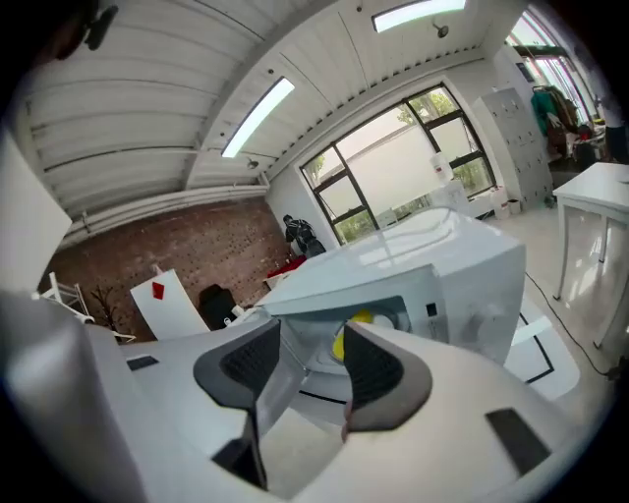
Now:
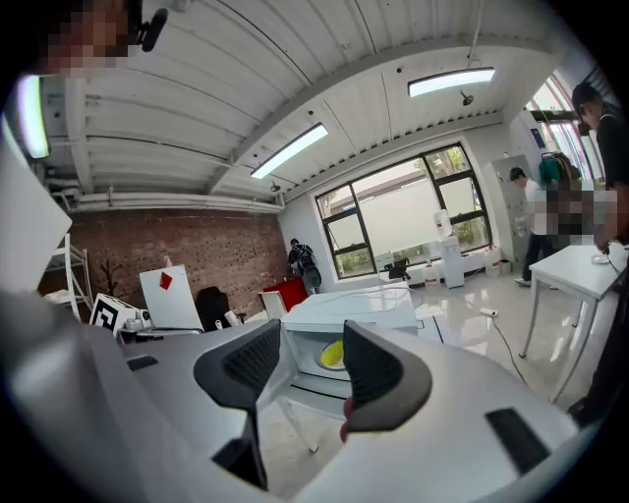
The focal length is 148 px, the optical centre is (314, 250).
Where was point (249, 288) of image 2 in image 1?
[252, 278]
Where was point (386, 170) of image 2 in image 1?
[370, 123]
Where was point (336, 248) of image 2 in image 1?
[333, 216]
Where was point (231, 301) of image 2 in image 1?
[236, 295]
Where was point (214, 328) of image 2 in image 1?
[221, 327]
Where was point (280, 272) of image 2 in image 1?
[281, 254]
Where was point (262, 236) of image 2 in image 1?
[253, 221]
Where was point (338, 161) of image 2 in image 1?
[315, 122]
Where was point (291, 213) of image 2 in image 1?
[278, 190]
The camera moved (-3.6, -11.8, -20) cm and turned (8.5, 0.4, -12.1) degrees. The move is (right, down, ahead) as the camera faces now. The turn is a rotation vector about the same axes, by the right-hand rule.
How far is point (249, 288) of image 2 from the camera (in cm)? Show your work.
In image 1: (252, 278)
Lens distortion: small
Corrected for the turn = (252, 278) rotated by (-8.5, -0.4, 12.1) degrees = (242, 287)
Parallax in x = 242 - 249 = -7 px, too small to triangulate
Estimated depth ≈ 277.3 cm
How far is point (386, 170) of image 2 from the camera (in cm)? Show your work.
In image 1: (370, 123)
Lens distortion: too large to triangulate
Estimated depth ≈ 277.0 cm
